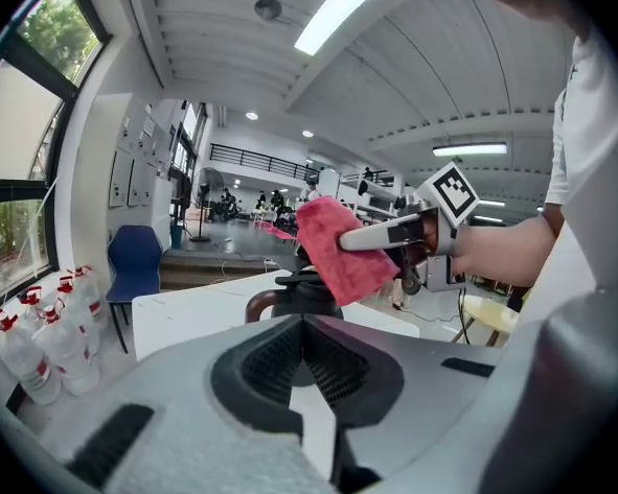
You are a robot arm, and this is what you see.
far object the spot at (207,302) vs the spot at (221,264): the spot at (221,264)
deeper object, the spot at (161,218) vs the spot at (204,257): the spot at (204,257)
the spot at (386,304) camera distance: 227 cm
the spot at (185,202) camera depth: 273 cm
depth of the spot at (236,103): 174 cm
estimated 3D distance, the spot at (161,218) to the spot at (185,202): 148 cm
